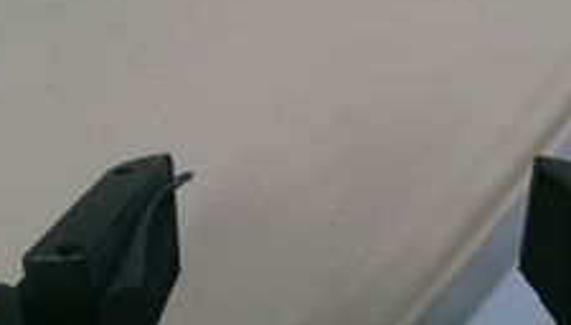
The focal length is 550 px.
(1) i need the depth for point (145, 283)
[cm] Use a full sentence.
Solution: The depth of point (145, 283) is 8.6 centimetres.
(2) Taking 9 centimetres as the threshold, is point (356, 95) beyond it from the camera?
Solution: Yep.
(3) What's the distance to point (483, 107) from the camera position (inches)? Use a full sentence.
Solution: In this image, the depth of point (483, 107) is roughly 6.1 inches.
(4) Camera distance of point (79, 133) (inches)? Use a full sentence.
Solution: Point (79, 133) is at a depth of 6.5 inches.
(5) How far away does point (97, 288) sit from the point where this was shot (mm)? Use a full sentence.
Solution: The camera sees point (97, 288) at a depth of 69 millimetres.
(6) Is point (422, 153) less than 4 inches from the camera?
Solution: Nope.
